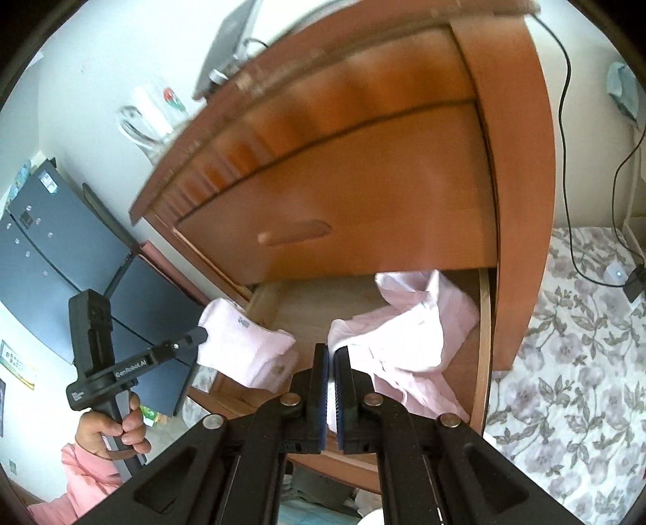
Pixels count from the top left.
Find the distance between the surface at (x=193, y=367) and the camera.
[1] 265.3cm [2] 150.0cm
2
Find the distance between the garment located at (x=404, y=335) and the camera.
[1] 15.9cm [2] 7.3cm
1
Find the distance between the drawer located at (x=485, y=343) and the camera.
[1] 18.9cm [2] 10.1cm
1
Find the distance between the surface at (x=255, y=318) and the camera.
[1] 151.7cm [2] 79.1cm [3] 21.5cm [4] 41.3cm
4
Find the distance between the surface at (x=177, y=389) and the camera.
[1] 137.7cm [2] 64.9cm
1
